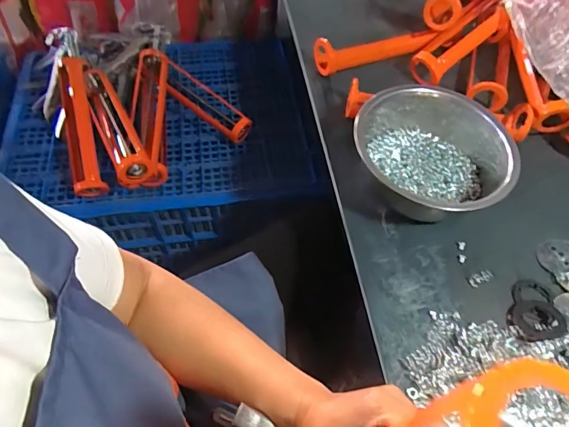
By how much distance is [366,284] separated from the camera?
45.3 cm

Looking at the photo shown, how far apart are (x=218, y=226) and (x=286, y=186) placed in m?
0.171

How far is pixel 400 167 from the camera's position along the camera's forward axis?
53.6cm

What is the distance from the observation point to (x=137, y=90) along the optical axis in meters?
0.856

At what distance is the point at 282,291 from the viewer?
62.2cm

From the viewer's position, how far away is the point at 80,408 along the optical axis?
0.763ft

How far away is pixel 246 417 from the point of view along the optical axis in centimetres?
31.5

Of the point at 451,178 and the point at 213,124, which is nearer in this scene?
the point at 451,178

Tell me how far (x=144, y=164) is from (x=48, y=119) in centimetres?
34.5

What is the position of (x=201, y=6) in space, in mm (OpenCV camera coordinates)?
(-227, -569, 1132)

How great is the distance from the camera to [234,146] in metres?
0.823

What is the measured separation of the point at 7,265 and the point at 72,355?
2.46 inches

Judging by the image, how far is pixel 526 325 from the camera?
0.439 meters

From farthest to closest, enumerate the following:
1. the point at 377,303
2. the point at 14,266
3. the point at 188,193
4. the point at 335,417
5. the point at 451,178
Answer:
the point at 188,193, the point at 451,178, the point at 377,303, the point at 335,417, the point at 14,266

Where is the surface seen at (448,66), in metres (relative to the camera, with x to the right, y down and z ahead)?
(0.242, -0.217, 0.609)

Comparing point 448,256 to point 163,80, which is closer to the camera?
point 448,256

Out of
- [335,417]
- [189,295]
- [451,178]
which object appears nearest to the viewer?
[335,417]

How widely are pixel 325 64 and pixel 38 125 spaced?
0.590 metres

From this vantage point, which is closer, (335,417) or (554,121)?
(335,417)

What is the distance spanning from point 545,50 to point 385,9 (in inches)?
14.54

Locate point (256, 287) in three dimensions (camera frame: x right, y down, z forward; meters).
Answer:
(-0.036, 0.098, 0.541)

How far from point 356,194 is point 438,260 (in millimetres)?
123

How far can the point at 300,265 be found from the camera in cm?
62.6
